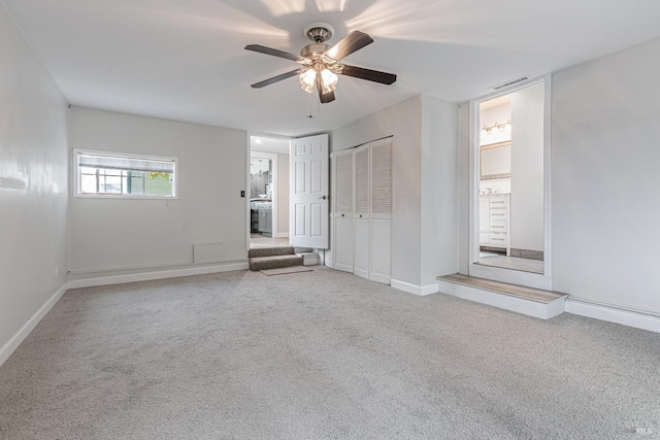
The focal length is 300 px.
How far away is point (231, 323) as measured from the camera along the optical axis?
276cm

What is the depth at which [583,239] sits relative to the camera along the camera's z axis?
292 cm

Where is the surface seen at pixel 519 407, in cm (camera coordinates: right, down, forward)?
(97, 96, 155)

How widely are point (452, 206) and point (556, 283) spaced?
1426 mm

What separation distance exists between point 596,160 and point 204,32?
365cm

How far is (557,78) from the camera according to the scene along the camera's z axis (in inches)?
121

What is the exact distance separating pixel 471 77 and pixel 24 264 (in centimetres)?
450

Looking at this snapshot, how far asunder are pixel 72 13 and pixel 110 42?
1.20ft

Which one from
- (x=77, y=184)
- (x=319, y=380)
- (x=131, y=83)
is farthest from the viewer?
(x=77, y=184)

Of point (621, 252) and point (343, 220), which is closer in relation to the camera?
point (621, 252)

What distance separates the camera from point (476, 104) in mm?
3887

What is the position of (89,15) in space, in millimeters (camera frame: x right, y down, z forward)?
(-1767, -1498, 2215)

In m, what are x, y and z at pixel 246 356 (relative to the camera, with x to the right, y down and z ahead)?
(-0.59, 0.96, 2.13)

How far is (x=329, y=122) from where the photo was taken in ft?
16.0

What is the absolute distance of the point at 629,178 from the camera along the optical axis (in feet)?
8.74

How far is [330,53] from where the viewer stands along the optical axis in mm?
2195

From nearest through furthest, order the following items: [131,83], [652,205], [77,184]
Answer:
1. [652,205]
2. [131,83]
3. [77,184]

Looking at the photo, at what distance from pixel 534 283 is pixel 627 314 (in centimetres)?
74

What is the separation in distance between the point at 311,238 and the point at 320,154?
1556mm

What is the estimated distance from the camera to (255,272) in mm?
5059

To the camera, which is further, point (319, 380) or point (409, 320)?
point (409, 320)

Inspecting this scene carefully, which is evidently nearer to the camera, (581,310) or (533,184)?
(581,310)

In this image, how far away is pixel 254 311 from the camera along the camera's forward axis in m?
3.08
